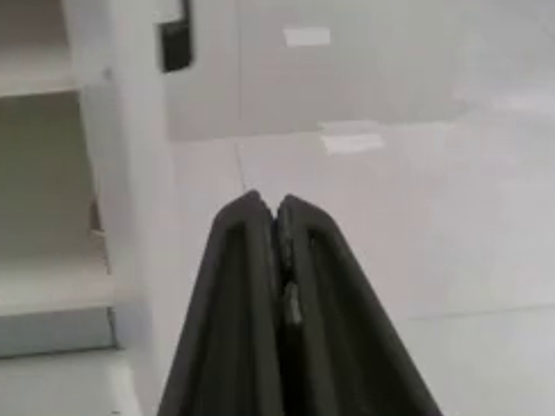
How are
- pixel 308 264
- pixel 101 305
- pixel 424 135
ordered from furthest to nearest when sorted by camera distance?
1. pixel 424 135
2. pixel 101 305
3. pixel 308 264

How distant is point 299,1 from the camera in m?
1.331

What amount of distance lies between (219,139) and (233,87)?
10.7 centimetres

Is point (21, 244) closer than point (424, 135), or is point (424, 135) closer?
point (21, 244)

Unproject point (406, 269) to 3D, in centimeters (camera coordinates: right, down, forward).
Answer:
(18.3, 9.2, 110.4)

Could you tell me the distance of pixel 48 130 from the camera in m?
1.077

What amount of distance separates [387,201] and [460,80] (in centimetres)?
41.7

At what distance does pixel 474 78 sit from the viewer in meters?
1.519

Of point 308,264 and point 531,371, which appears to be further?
point 531,371

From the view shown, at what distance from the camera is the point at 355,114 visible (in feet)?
4.871

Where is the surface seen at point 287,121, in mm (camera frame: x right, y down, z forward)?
(13, -168, 1472)

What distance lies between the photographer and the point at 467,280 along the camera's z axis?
108.5 centimetres

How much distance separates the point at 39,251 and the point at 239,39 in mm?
611

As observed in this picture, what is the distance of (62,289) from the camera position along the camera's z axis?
0.871 m

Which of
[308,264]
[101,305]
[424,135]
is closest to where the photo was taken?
[308,264]

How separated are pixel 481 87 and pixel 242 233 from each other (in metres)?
1.459

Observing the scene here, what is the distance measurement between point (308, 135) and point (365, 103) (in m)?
0.168

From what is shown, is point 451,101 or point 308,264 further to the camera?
point 451,101

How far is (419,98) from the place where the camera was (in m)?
1.500

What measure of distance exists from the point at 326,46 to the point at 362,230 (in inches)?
16.17

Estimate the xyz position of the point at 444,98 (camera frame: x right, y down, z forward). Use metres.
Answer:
(0.324, -0.215, 1.509)

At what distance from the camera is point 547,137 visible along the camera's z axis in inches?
53.73

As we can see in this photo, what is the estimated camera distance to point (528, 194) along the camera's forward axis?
124.2 cm
